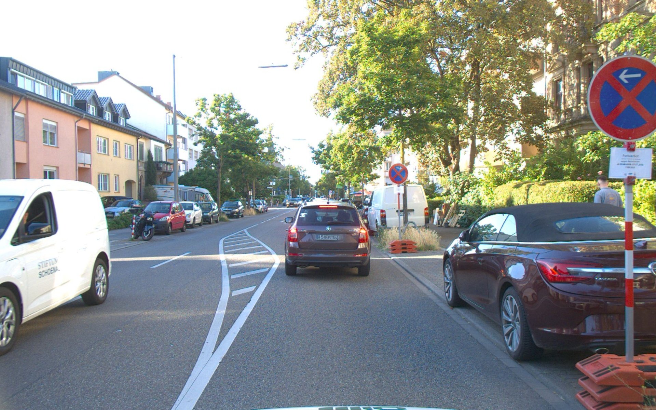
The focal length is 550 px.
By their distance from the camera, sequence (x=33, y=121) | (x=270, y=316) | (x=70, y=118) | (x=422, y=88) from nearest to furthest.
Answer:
(x=270, y=316) < (x=422, y=88) < (x=33, y=121) < (x=70, y=118)

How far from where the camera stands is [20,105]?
33884 millimetres

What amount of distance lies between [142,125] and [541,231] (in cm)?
6727

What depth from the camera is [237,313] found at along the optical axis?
741 centimetres

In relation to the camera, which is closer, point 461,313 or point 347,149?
point 461,313

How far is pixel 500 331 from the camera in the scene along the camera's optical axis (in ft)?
21.2

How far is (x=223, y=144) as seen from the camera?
43.6m

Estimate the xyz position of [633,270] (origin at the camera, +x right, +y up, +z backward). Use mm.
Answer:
(2412, -524, -4433)

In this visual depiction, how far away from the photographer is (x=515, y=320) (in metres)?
5.62

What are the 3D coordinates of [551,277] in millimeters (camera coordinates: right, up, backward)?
(1885, -620, -4758)

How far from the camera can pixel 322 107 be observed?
2393 cm

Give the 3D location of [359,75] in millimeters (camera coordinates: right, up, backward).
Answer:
(807, 3640, -16686)

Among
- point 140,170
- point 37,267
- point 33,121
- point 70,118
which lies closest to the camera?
point 37,267

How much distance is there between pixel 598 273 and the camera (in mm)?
4542

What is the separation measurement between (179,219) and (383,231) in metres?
13.2

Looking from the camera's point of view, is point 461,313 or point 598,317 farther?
point 461,313

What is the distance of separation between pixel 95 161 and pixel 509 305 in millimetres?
45449

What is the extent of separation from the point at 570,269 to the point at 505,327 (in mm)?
2041

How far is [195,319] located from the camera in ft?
22.9

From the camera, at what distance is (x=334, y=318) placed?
7.15 meters

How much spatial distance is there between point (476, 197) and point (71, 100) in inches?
1338

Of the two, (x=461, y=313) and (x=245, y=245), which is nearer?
(x=461, y=313)

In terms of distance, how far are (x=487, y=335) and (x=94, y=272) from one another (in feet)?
18.1
